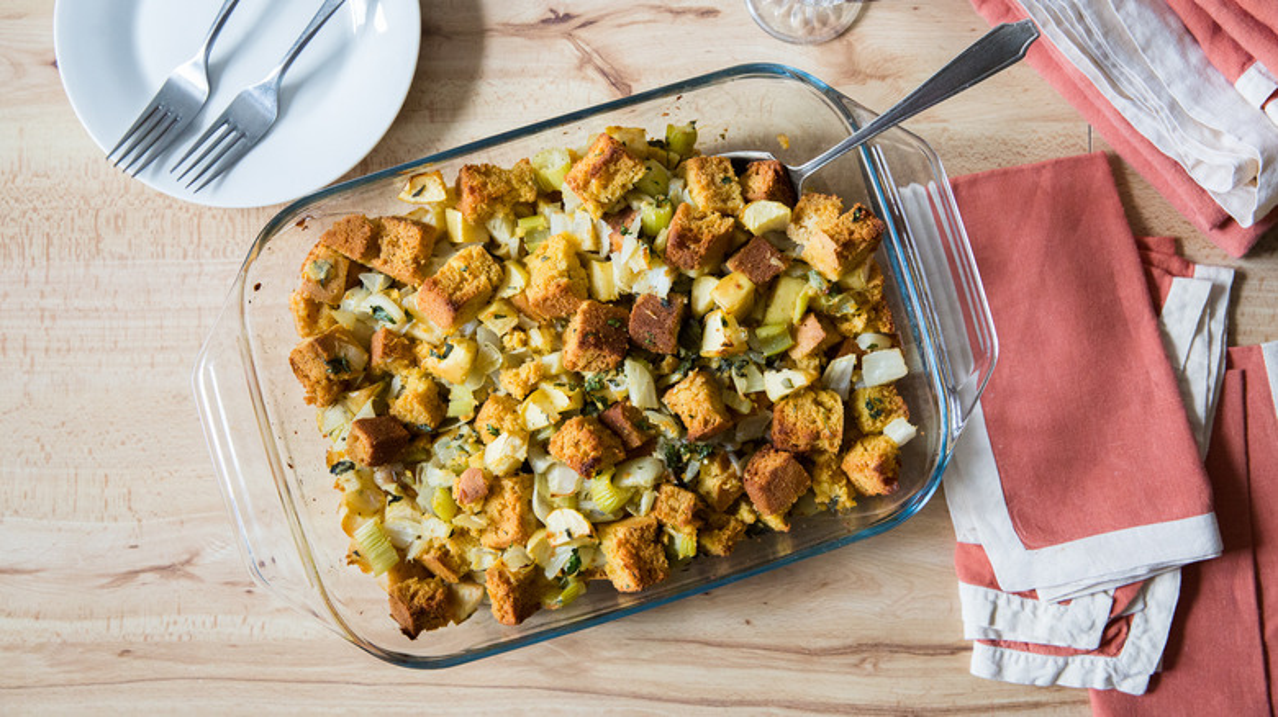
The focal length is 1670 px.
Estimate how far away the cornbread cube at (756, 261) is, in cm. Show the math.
Edge pixels: (731, 272), (768, 240)
Physical size ≈ 2.3 cm
Size in the image = √((768 − 731)² + (272 − 240)²) = 49 px
Distance from the camera = focal length × physical size ÷ size in the image = 1670 × 2.3 ÷ 49 = 78.4 cm
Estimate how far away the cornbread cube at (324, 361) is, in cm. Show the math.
Edge pixels: (304, 399), (363, 348)
Physical size ≈ 3.8 cm
Size in the image = √((363 − 304)² + (399 − 348)²) = 78 px
Distance from the camera = focal length × physical size ÷ size in the image = 1670 × 3.8 ÷ 78 = 81.4 cm
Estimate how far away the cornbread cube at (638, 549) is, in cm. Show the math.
Edge pixels: (623, 519), (641, 591)
Physical size ≈ 3.6 cm
Size in the image = √((641 − 623)² + (591 − 519)²) = 74 px
Distance from the camera = focal length × physical size ÷ size in the image = 1670 × 3.6 ÷ 74 = 81.2 cm
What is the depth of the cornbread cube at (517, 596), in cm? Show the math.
Edge pixels: (502, 560), (502, 624)
Physical size ≈ 3.1 cm
Size in the image = 624 − 560 = 64 px
Distance from the camera = focal length × physical size ÷ size in the image = 1670 × 3.1 ÷ 64 = 80.9 cm
